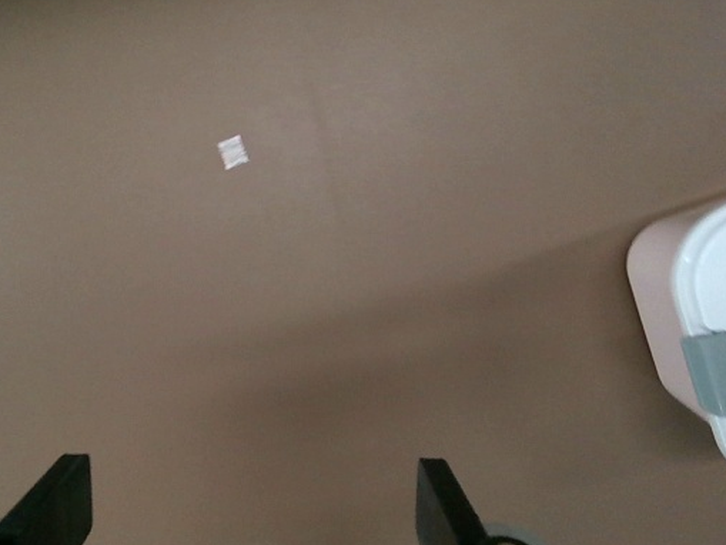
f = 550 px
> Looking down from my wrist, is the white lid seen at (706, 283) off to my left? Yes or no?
No
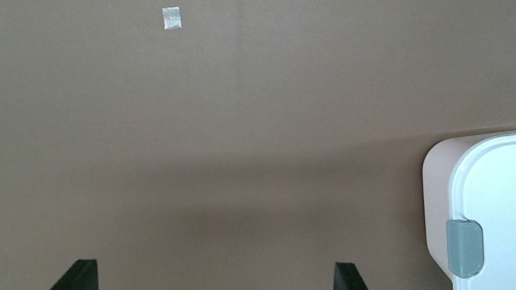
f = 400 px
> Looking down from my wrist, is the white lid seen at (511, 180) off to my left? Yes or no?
No
